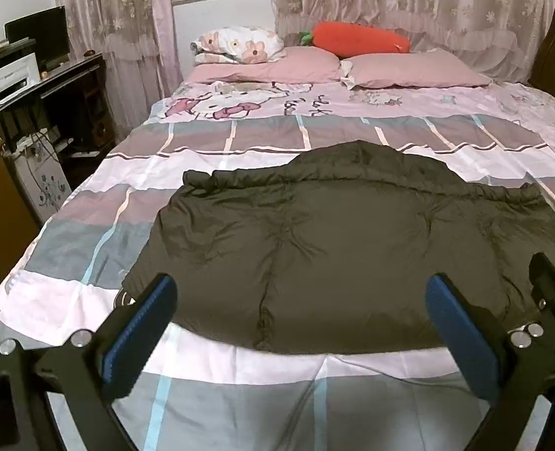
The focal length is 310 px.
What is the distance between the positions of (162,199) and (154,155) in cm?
21.7

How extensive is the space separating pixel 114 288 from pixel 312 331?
1.053 feet

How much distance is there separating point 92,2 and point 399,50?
5.733 feet

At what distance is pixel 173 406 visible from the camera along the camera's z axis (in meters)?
0.31

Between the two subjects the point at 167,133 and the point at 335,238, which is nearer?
the point at 335,238

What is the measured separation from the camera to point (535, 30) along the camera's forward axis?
98.1 centimetres

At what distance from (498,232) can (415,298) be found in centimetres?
16.2

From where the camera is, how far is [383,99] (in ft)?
3.12

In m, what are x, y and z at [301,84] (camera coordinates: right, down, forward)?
(0.091, -0.558, 1.120)

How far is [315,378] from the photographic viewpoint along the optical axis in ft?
1.09

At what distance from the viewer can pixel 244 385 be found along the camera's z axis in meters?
0.33

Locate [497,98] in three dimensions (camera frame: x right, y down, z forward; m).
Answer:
(0.922, -0.507, 0.947)

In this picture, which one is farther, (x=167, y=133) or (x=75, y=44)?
(x=75, y=44)

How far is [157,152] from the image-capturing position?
74.8 centimetres

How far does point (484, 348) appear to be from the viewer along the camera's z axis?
0.07m

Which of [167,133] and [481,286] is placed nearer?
[481,286]

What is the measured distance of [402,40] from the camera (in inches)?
46.87
